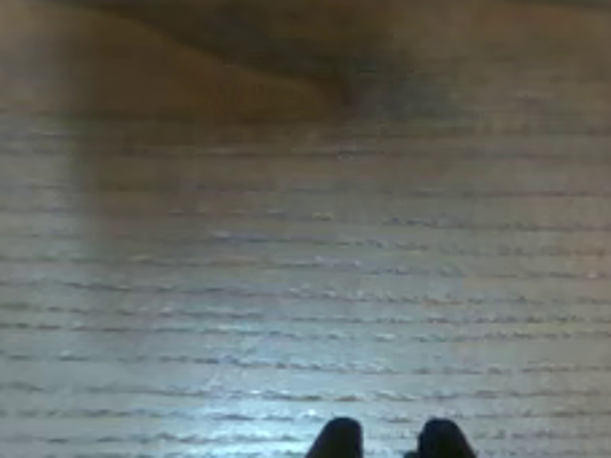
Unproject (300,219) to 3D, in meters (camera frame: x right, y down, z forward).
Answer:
(-0.001, -0.002, 0.139)

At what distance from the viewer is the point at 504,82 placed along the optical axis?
0.447 ft

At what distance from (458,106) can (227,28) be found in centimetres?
3.8

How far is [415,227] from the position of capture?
0.14 m

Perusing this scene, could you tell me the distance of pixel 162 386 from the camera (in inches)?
5.66

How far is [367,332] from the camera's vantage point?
0.14 m

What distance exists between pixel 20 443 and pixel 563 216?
0.09 m

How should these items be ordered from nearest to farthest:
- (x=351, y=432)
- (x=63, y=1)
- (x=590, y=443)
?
1. (x=351, y=432)
2. (x=63, y=1)
3. (x=590, y=443)

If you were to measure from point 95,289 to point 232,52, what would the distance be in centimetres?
4.2

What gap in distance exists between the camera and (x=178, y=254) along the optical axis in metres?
0.14

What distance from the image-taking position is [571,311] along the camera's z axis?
14.6cm

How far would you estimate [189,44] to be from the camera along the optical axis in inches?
5.20

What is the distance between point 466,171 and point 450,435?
2.38 inches

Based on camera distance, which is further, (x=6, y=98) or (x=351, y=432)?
(x=6, y=98)

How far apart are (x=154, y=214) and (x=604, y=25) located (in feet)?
0.25

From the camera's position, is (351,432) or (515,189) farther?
(515,189)

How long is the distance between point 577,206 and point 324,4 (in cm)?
5.3

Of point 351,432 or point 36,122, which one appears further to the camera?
point 36,122

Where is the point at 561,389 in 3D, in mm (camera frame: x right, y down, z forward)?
(44, 27, 149)

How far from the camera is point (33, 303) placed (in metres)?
0.14

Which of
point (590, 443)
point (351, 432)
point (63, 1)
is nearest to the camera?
point (351, 432)

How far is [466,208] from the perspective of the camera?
0.461 feet

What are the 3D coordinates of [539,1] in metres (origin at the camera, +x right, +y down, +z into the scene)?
(0.037, -0.036, 0.134)
